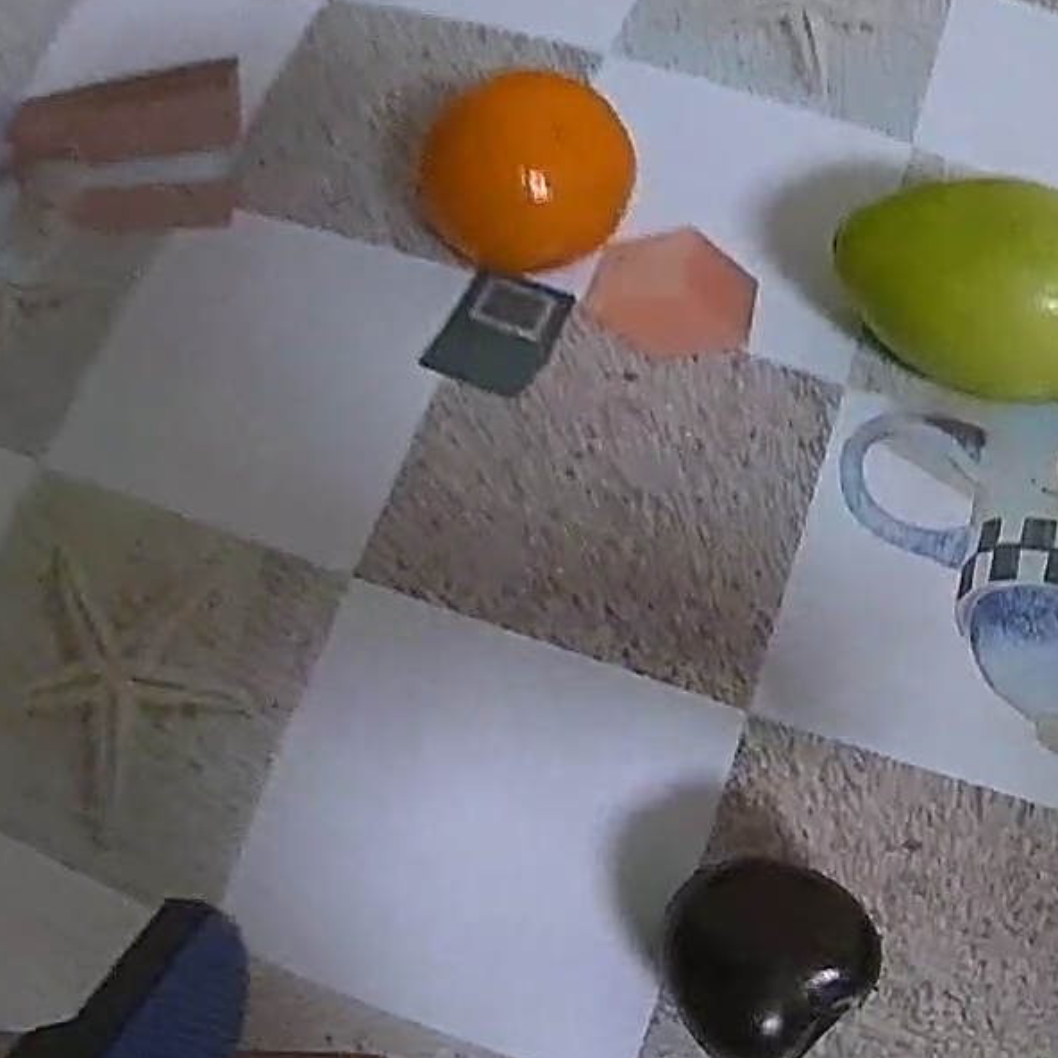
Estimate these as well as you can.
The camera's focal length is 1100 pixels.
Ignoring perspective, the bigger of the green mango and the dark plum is the green mango.
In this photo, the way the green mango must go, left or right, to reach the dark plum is left.
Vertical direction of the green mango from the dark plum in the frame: up
